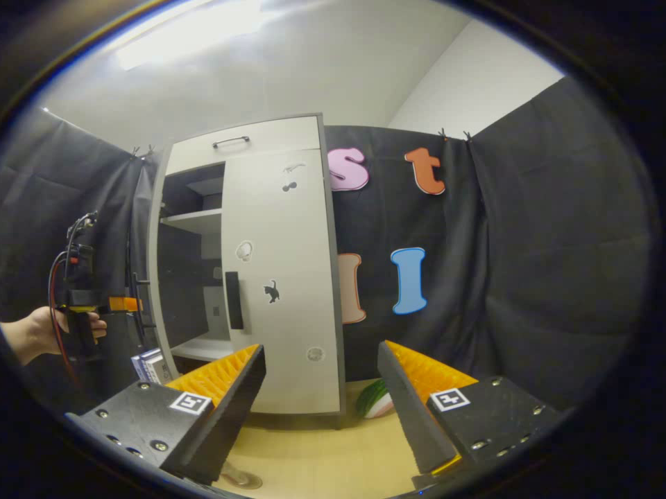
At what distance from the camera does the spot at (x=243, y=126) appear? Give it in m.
Roughly 0.532 m.

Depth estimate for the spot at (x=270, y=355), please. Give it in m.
0.444 m, roughly.

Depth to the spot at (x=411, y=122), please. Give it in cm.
Approximately 170.9 cm.

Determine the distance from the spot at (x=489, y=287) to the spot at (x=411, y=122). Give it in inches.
The distance is about 71.1 in.

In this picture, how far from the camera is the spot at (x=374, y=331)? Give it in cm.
92.5 cm.

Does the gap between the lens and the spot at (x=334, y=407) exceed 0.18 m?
Yes.

